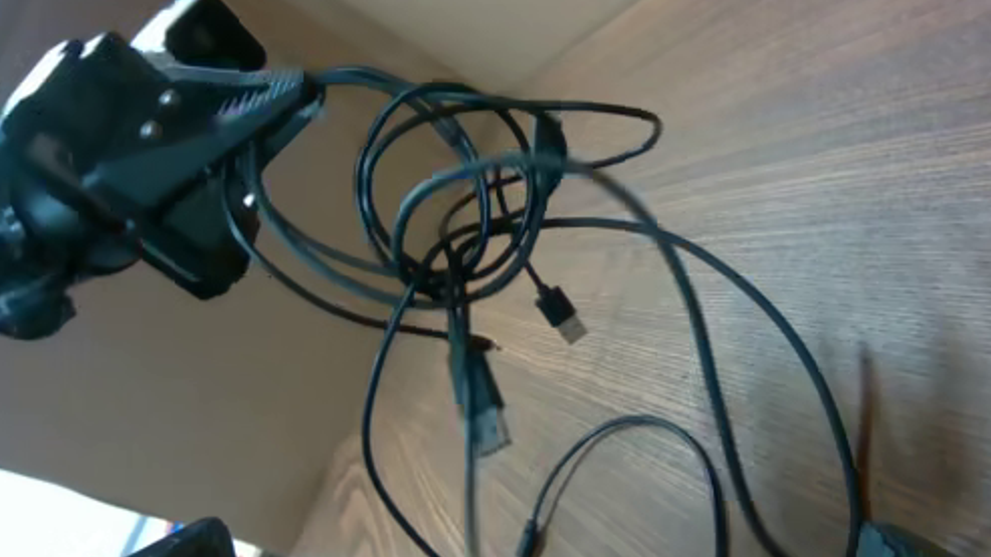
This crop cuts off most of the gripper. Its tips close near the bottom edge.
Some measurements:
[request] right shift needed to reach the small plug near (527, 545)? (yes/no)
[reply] No
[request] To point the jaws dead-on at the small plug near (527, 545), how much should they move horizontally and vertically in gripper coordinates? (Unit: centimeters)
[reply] You'd move 1.7 centimeters left and 21.7 centimeters down.
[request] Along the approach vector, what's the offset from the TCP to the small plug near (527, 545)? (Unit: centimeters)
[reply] Roughly 22.5 centimeters ahead of the tips.
